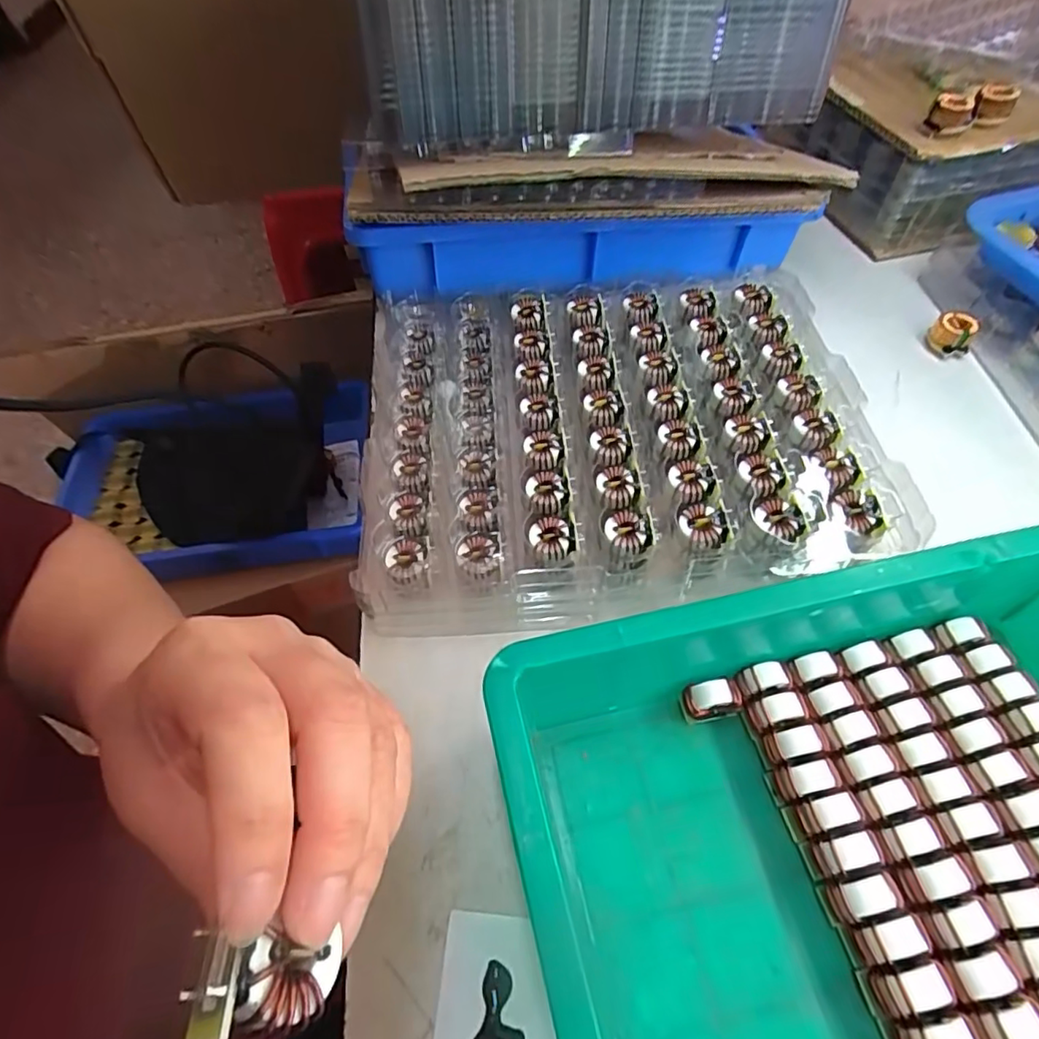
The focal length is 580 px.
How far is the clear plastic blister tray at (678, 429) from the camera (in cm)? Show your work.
Edges: (351, 578), (933, 530)
Real size ≈ 37.1 cm
Size in the image = √((933 − 351)² + (578 − 530)²) = 584 px
Depth = focal length × real size ÷ size in the image = 580 × 37.1 ÷ 584 = 36.8 cm
